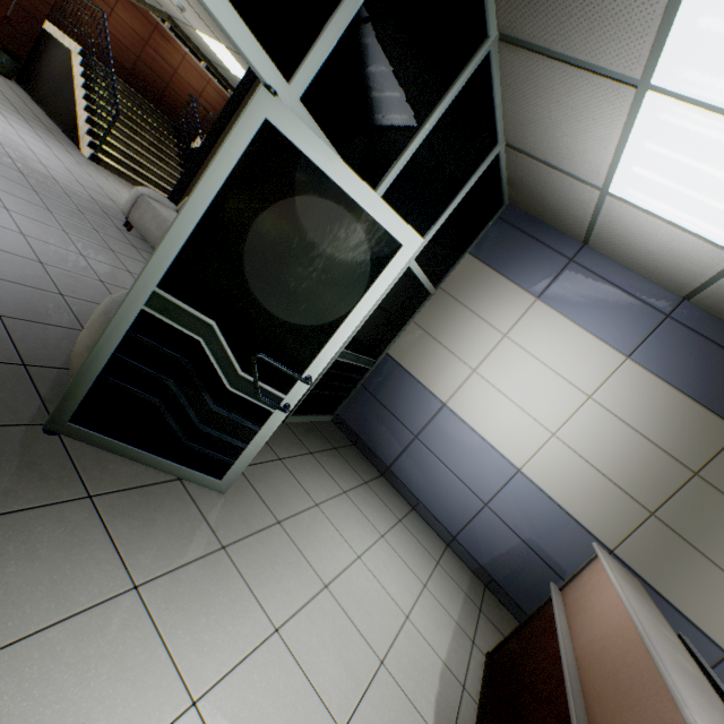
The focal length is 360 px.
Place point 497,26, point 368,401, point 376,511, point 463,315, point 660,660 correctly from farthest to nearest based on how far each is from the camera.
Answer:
point 368,401 > point 463,315 > point 376,511 > point 497,26 > point 660,660

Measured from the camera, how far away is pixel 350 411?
4539 millimetres

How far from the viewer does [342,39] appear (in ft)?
5.34

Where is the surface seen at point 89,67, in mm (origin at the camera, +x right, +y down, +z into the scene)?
(-6318, -6843, 8406)

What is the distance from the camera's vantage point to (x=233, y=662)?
1.56m

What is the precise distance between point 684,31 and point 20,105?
11.3 metres

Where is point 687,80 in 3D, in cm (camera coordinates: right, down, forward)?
(155, -134, 173)

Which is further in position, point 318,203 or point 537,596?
point 537,596

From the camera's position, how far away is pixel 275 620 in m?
1.84

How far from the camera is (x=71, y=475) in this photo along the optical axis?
1762 mm

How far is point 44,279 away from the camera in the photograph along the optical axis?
2.97m

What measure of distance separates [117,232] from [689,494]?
7234mm

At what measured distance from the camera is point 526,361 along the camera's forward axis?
379cm

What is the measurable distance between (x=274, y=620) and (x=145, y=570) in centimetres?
68

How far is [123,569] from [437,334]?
3.48 metres

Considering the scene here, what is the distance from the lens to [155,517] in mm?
1874

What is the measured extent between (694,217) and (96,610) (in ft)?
12.8

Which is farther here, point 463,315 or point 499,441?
point 463,315

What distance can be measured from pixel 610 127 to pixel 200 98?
15.0 m

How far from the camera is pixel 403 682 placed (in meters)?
2.05

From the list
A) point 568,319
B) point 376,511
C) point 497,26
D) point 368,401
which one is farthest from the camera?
point 368,401

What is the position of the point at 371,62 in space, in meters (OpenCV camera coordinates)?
(0.05, -1.49, 1.81)
